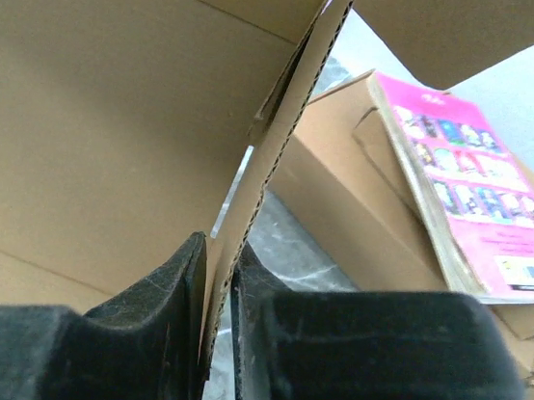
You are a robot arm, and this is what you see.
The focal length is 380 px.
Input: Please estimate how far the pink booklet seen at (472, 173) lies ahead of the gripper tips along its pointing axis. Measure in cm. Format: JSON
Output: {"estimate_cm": 11.6}
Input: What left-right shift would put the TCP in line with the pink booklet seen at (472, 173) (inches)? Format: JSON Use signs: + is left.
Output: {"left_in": -7.4}
